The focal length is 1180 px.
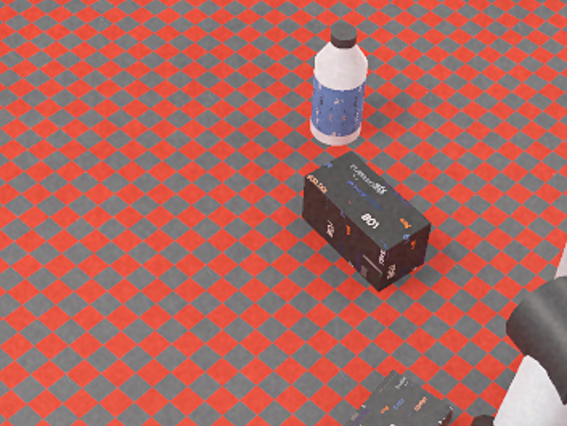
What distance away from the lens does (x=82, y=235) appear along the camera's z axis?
1321 mm

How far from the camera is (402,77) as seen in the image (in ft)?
4.952

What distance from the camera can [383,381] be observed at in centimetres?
117.1

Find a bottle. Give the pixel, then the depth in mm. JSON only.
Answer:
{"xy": [339, 87], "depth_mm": 1355}

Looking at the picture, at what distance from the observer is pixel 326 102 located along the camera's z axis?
4.519ft

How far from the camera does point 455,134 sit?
1.446 metres

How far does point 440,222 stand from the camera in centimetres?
135.0

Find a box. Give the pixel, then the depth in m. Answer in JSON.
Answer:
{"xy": [365, 221], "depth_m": 1.254}

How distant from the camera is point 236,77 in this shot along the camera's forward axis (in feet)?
4.916
